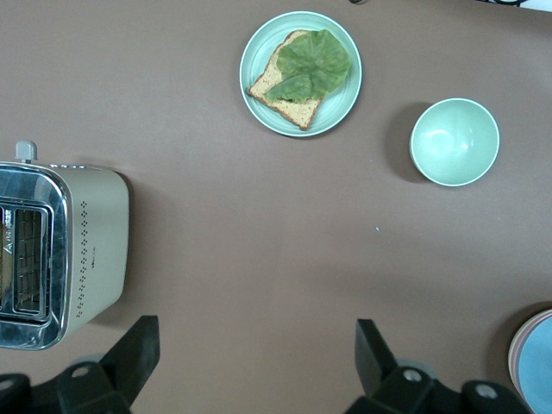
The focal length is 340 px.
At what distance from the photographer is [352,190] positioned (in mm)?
581

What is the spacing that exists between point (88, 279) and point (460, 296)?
610 mm

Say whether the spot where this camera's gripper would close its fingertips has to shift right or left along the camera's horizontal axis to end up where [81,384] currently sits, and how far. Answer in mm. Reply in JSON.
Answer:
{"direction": "left", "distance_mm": 50}

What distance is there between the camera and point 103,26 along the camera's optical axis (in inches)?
22.58

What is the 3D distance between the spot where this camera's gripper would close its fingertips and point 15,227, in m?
0.431

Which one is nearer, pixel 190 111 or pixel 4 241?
pixel 4 241

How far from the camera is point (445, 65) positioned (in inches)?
21.81

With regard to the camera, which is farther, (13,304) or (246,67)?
(246,67)

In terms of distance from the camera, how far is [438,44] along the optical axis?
0.551 meters

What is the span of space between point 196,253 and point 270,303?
0.162 metres

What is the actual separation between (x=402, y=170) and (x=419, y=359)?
34.4cm

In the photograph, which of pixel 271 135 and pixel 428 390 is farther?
pixel 271 135

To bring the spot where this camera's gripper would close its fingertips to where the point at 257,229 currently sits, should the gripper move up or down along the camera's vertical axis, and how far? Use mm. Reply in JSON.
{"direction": "up", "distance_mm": 28}

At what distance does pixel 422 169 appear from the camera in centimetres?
54.0

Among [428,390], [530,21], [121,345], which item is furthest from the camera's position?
[530,21]

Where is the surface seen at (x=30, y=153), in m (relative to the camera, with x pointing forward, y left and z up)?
(0.471, 0.353, 0.081)

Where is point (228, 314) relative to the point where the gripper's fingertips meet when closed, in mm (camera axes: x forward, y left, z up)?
(448, 81, -128)

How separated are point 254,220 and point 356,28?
0.368 meters

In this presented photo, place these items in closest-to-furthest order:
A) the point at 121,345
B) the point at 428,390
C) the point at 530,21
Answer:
the point at 428,390
the point at 121,345
the point at 530,21

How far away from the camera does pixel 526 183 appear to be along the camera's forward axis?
565mm

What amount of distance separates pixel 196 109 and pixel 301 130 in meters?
0.187

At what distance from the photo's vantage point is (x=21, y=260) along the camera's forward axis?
1.479 feet

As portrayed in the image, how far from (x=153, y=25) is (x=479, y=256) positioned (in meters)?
0.693

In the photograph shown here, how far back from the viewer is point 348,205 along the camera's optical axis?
584 millimetres

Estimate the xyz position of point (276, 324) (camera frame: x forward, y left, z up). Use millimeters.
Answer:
(610, 4, -208)

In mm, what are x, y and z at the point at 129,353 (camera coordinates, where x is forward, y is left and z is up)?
(123, 55, -53)

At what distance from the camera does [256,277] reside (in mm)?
604
